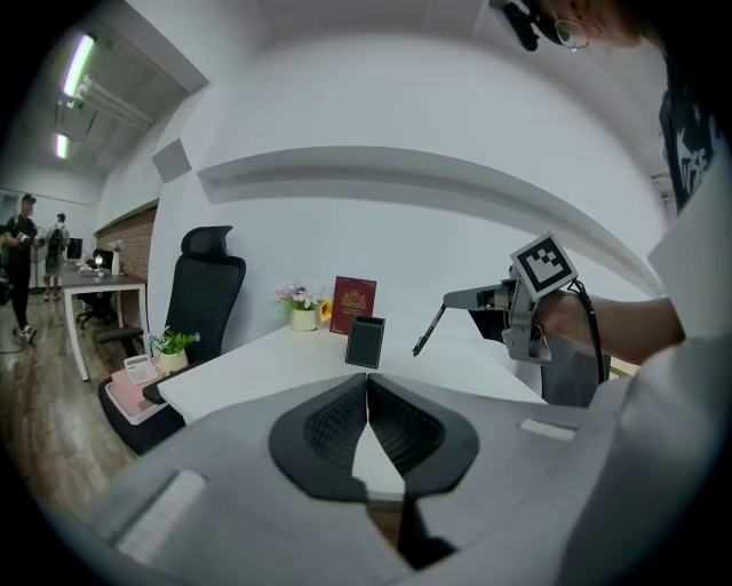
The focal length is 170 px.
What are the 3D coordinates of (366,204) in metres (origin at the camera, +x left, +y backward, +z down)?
(-0.001, -0.704, -0.379)

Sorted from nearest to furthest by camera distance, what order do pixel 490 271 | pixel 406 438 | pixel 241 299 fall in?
1. pixel 406 438
2. pixel 490 271
3. pixel 241 299

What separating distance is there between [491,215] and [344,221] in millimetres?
673

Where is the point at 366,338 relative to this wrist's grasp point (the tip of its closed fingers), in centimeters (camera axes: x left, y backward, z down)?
(0.7, -31.0, 6.3)

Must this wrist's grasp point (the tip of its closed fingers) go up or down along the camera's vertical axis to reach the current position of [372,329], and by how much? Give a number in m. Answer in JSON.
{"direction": "down", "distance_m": 0.039}

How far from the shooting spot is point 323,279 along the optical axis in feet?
2.425

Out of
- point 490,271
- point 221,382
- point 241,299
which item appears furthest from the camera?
point 241,299

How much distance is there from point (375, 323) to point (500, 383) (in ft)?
1.274

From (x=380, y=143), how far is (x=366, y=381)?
74.6 cm

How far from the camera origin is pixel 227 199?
2.508ft

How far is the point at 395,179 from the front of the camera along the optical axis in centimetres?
68.6

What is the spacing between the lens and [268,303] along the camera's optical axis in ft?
2.529

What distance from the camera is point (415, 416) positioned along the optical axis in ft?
0.217

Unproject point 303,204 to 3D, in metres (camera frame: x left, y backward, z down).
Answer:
(0.291, -0.728, -0.405)

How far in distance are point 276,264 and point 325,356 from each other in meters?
0.530

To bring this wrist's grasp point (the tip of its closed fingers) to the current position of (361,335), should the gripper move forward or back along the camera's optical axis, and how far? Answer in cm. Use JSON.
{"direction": "forward", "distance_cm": 31.1}

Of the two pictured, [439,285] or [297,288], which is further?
[439,285]

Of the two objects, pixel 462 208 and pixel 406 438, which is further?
pixel 462 208

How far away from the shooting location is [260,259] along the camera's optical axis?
0.762 m

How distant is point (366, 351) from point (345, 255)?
1.441 ft

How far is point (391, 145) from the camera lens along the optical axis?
1.723 feet

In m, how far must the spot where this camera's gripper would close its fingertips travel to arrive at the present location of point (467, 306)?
0.180

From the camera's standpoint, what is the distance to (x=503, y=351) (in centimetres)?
68.2

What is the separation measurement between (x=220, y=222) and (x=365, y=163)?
0.858 meters

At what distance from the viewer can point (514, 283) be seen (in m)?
0.178

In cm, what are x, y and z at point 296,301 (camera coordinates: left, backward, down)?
(25.1, -59.6, 3.7)

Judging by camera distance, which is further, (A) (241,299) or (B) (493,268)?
(A) (241,299)
